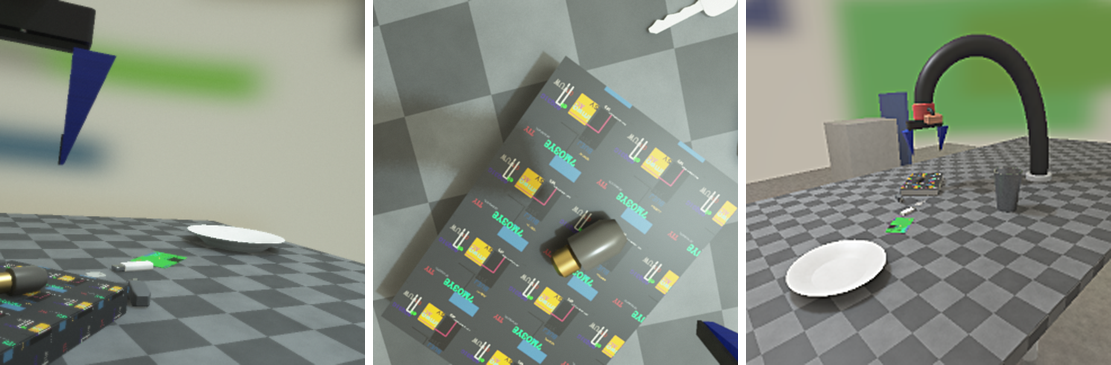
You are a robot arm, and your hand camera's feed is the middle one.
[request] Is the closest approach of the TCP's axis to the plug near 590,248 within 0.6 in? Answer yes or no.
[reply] no
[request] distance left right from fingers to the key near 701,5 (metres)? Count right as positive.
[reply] 0.099
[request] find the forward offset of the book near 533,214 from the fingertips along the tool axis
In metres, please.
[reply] 0.101
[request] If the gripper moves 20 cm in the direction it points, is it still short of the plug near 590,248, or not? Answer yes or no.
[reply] no
